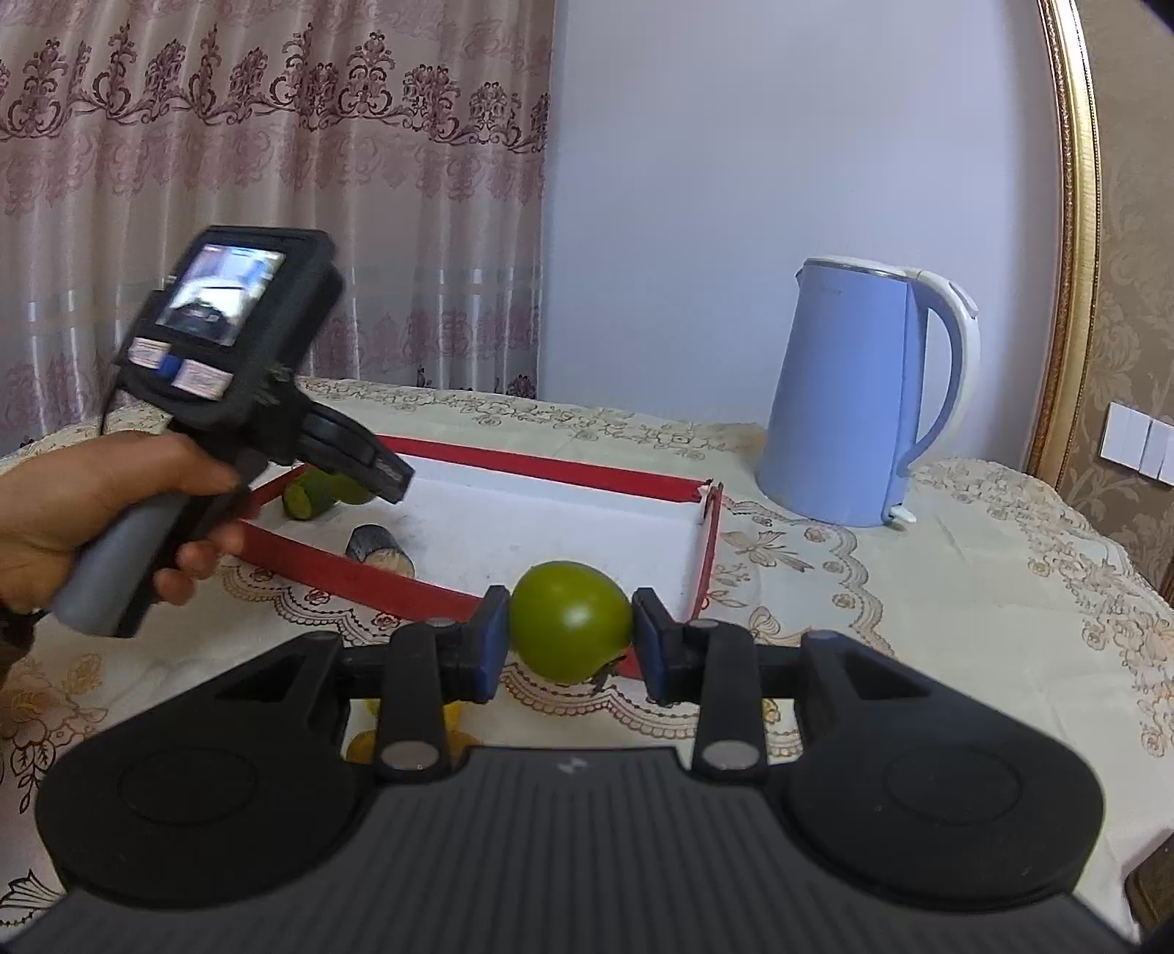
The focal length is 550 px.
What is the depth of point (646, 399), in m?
1.359
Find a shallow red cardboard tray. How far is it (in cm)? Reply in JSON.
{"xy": [365, 584], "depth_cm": 28.9}
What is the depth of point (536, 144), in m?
1.297
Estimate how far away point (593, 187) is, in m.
1.267
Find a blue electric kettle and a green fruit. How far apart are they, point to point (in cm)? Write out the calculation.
Blue electric kettle: at (841, 452), depth ~ 43.1 cm
Green fruit: at (569, 614), depth ~ 12.5 cm
Gap in the image plane ~ 23.8 cm
Depth gap = 43.1 - 12.5 = 30.6 cm
Straight-line distance = sqrt(gap in the image plane**2 + depth gap**2) = sqrt(23.8**2 + 30.6**2) = 38.8 cm
